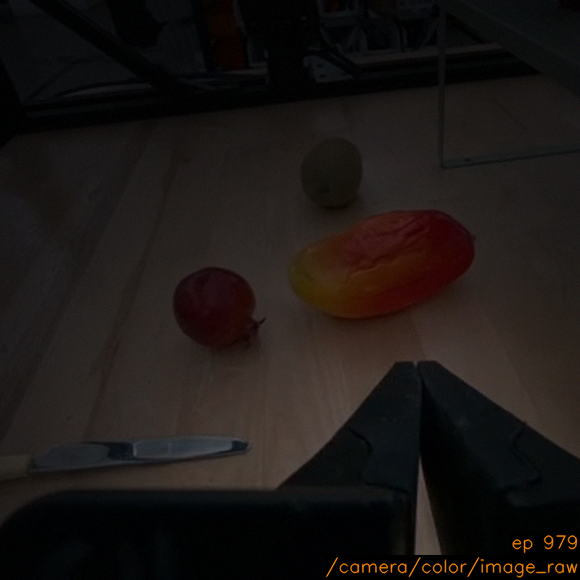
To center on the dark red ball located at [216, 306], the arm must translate left.
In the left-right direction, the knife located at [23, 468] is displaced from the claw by 18.2 cm left.
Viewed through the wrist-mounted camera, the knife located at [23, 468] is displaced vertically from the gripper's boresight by 11.8 cm down.
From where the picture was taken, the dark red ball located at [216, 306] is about 30.4 cm away.
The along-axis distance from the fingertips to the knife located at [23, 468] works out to 11.4 cm.
